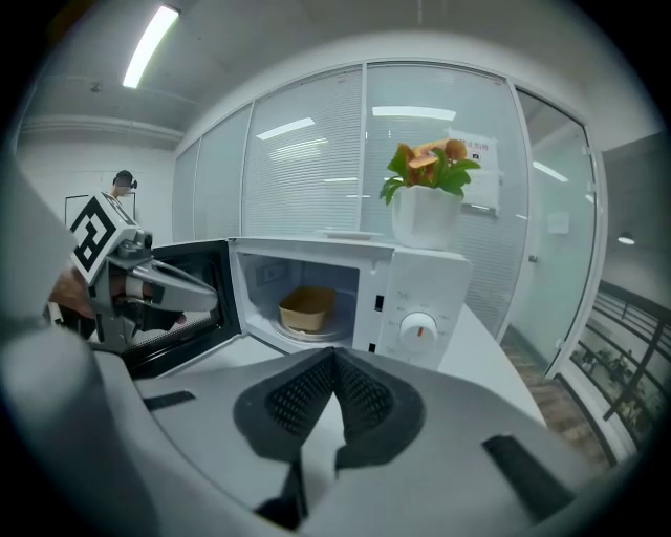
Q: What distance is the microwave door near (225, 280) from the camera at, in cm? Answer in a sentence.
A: From the lens, the microwave door near (225, 280) is about 31.1 cm away.
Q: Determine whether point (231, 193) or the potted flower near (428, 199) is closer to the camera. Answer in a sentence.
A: Weighing point (231, 193) against the potted flower near (428, 199) for camera distance, the nearer is the potted flower near (428, 199).
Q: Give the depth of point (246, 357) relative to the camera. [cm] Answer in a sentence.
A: Relative to the camera, point (246, 357) sits at a depth of 29.9 cm.
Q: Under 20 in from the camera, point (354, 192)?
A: No.
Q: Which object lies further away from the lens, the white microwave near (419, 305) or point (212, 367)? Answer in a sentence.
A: Measured from the camera, the farther of the white microwave near (419, 305) and point (212, 367) is point (212, 367).
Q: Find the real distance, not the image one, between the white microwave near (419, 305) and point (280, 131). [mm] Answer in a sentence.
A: The real-world distance between the white microwave near (419, 305) and point (280, 131) is approximately 1538 mm.
